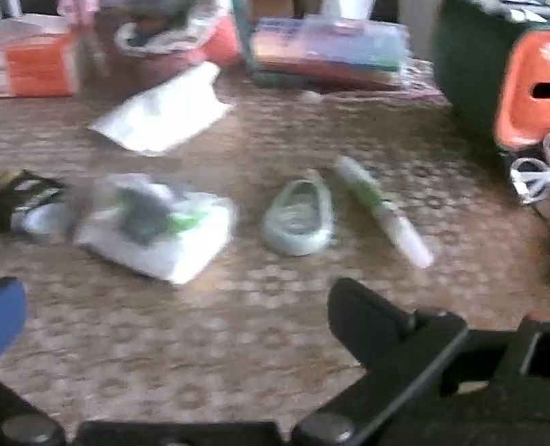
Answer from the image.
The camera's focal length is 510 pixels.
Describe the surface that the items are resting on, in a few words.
A brown surface with a floral pattern
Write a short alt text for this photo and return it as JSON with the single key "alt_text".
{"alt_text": "A blurry view past a black gripper of assorted small items on a brown patterned surface"}
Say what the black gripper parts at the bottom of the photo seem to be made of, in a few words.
Black plastic, it seems
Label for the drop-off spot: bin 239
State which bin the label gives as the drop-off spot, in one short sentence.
The label gives bin 239 as the drop-off spot.
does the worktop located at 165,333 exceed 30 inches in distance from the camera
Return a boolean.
False
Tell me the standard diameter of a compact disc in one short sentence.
A standard compact disc is 120 millimetres in diameter.
